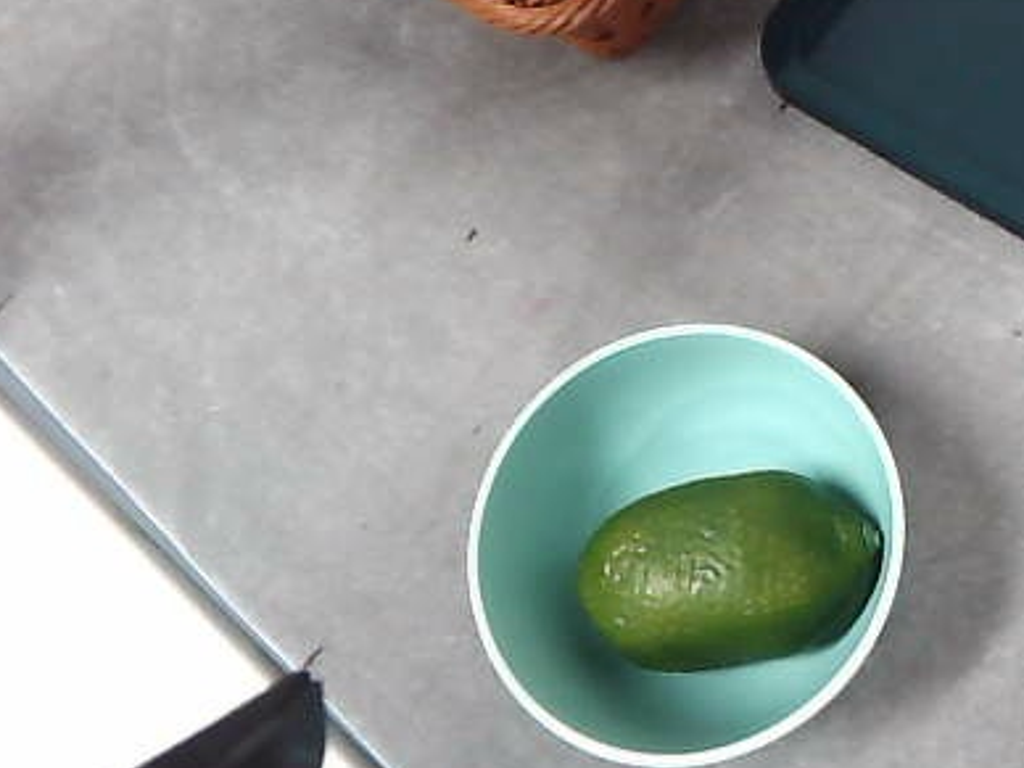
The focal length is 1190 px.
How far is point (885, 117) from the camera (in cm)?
39.7
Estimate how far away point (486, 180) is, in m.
0.44
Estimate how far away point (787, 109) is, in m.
0.41
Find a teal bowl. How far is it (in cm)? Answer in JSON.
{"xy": [658, 410], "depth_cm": 35.8}
